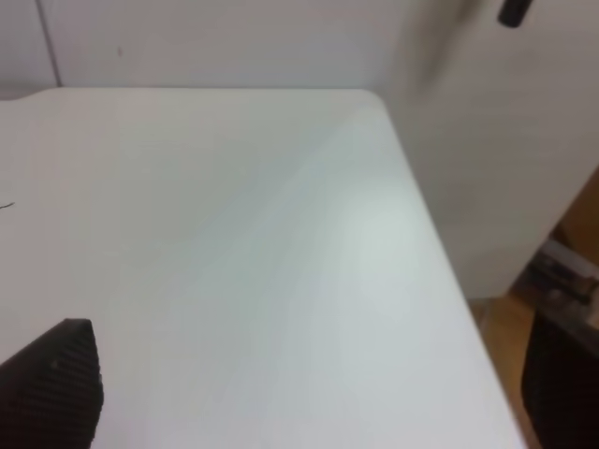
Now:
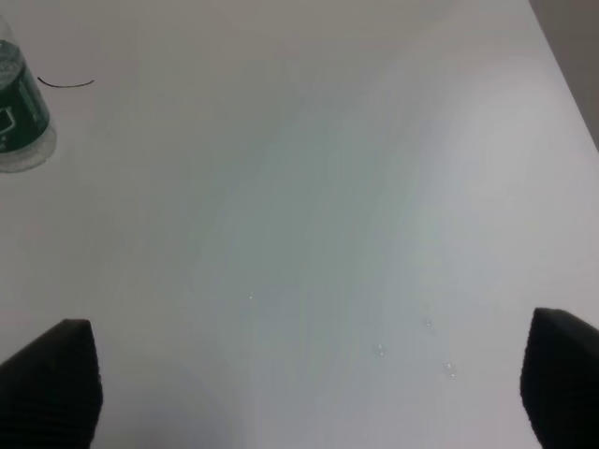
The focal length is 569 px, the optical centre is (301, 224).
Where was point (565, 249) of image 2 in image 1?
[422, 357]
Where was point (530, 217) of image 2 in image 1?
[396, 330]
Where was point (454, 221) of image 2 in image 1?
[335, 335]
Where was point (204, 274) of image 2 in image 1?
[118, 393]
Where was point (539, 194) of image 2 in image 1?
[404, 309]
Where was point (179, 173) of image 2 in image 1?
[97, 296]
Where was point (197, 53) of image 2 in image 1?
[116, 179]
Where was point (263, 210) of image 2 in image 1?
[173, 329]
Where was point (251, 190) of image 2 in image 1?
[162, 310]
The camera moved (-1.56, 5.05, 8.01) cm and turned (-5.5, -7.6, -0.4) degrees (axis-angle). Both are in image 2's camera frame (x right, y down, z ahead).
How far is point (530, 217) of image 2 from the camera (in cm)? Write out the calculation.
In image 1: (396, 330)
Lens distortion: small
With the camera's turn undone = (396, 330) rotated by (5.5, 7.6, 0.4) degrees = (473, 278)
Parallax in y = 278 − 217 = 61 px
Pixels from centre = 278 − 224 = 54 px
Depth = (focal length × move down − pixels from centre × move ahead) / parallax = (569 × 5.05 − 54 × 8.01) / 61 = (2873.45 − 432.54) / 61 = 2440.91 / 61 = 40.0 cm
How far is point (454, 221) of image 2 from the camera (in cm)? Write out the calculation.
In image 1: (335, 335)
Lens distortion: small
With the camera's turn undone = (335, 335) rotated by (5.5, 7.6, 0.4) degrees = (410, 281)
Parallax in y = 281 − 221 = 60 px
Pixels from centre = 281 − 224 = 57 px
Depth = (focal length × move down − pixels from centre × move ahead) / parallax = (569 × 5.05 − 57 × 8.01) / 60 = (2873.45 − 456.57) / 60 = 2416.88 / 60 = 40.3 cm
